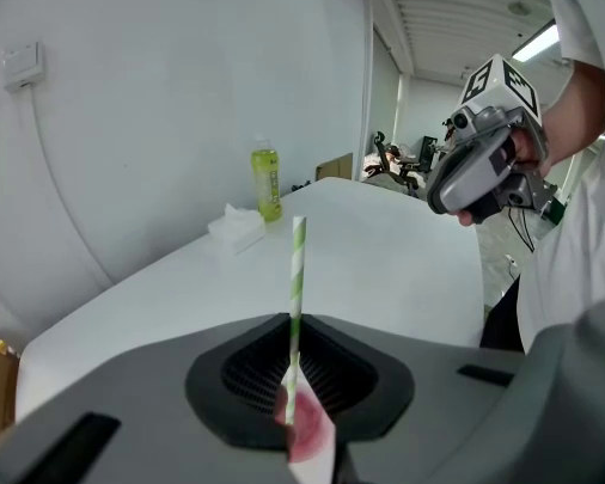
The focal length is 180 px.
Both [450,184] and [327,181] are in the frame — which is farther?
[327,181]

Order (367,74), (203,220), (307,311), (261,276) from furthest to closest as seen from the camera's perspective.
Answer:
(367,74), (203,220), (261,276), (307,311)

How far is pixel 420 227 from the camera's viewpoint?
44.3cm

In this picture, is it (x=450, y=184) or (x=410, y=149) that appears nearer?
(x=450, y=184)

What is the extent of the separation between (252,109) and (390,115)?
4.19m

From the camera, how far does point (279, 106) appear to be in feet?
1.92

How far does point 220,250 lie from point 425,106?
5785mm

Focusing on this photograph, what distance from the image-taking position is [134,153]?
0.28 metres

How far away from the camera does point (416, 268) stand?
1.101 feet

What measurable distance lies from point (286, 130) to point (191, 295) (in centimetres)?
69.5

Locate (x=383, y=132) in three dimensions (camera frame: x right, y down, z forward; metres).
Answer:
(1.631, -2.171, 3.077)

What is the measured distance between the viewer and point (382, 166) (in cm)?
253.7

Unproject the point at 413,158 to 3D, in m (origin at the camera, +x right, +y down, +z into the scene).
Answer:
(2.939, -2.169, 4.077)

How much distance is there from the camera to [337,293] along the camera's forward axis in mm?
296

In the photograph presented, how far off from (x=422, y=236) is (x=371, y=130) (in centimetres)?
267.0

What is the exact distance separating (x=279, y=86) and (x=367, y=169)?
2164 mm

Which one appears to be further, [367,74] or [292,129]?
[367,74]

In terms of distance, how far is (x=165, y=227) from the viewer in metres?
0.41

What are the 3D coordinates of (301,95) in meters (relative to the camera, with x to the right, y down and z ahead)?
(0.003, -0.653, 0.659)

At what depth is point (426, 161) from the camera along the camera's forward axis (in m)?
4.00

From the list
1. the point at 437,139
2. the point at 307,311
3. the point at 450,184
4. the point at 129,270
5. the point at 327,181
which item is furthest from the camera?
the point at 437,139

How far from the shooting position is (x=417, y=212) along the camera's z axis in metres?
0.51

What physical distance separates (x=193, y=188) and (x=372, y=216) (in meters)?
0.51
